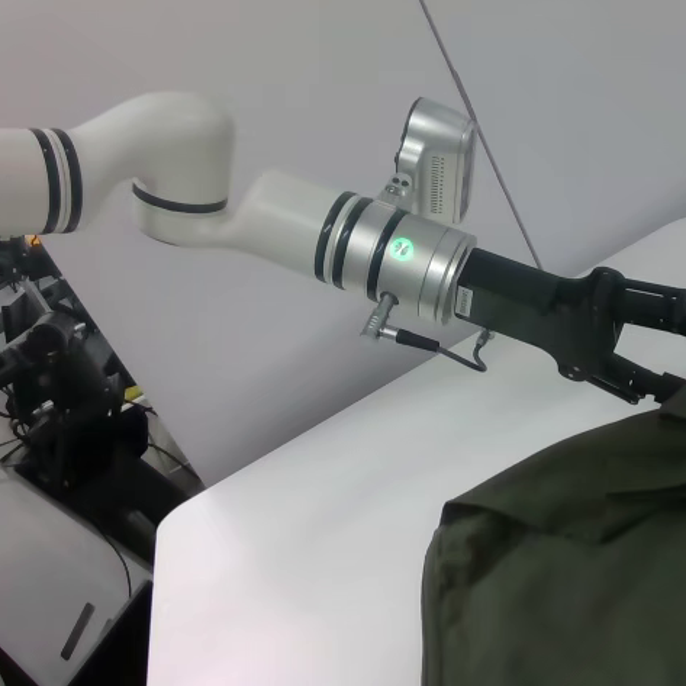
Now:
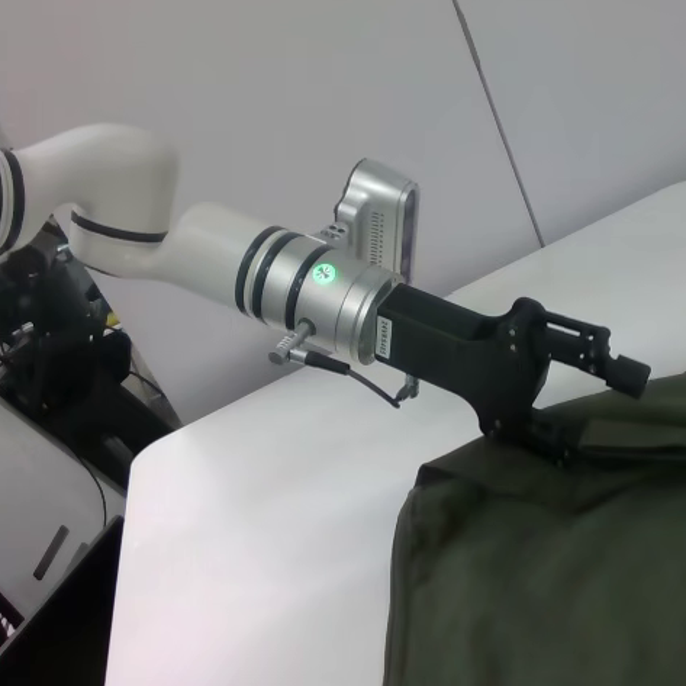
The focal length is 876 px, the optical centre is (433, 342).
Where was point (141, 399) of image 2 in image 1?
[161, 472]
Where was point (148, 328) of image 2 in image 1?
[170, 386]
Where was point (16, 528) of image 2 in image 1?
[42, 608]
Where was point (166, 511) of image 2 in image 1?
[194, 572]
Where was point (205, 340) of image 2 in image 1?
[224, 401]
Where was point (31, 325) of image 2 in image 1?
[50, 403]
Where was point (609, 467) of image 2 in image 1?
[631, 495]
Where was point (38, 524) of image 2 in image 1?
[64, 603]
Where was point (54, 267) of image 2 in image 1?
[72, 344]
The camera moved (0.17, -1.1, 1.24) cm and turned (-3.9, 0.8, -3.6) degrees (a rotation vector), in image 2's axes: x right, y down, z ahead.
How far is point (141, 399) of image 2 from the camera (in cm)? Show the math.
Same point in image 1: (161, 472)
Lens distortion: small
With the camera's turn undone = (161, 472) rotated by (3.9, -0.8, 3.6) degrees = (144, 394)
Shift in y = 394 - 399 = -5 px, too small to triangulate
Estimated depth: about 181.4 cm
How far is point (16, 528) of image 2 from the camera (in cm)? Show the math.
Same point in image 1: (42, 608)
Lens distortion: small
With the camera's turn undone = (42, 608) rotated by (3.9, -0.8, 3.6) degrees = (20, 521)
Shift in y = 521 - 528 = -7 px, too small to triangulate
Estimated depth: about 155.8 cm
